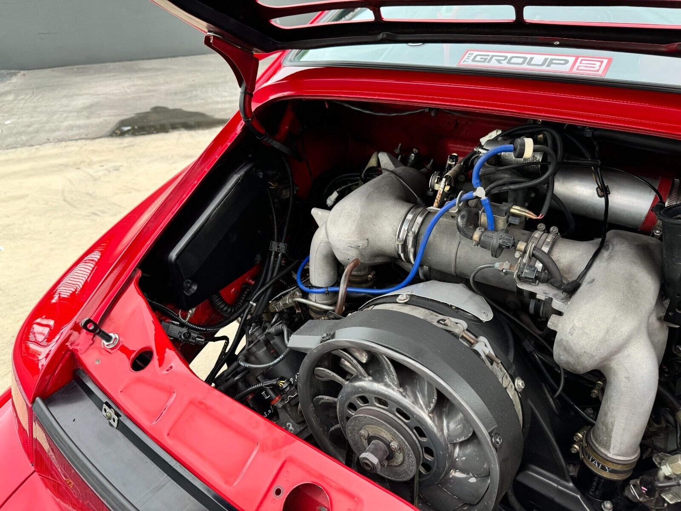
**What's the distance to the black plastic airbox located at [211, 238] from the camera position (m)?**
0.900

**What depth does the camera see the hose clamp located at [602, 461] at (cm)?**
70.7

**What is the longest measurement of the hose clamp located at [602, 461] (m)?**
0.072

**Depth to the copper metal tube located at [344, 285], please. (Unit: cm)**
81.3

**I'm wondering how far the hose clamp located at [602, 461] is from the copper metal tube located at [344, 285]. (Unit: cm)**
36.1

